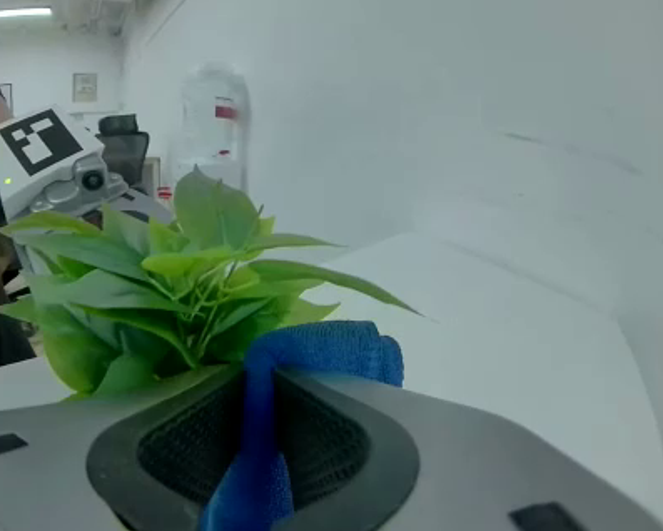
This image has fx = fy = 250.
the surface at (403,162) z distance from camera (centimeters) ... 69.5
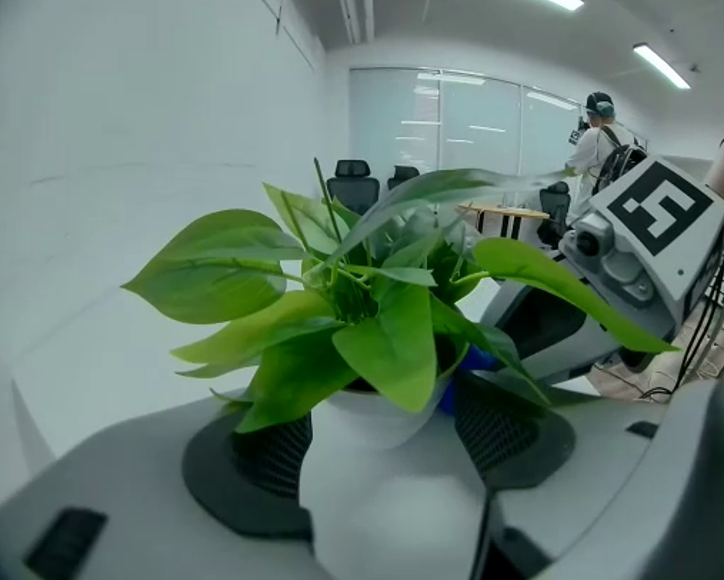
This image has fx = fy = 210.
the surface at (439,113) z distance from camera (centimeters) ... 184.5
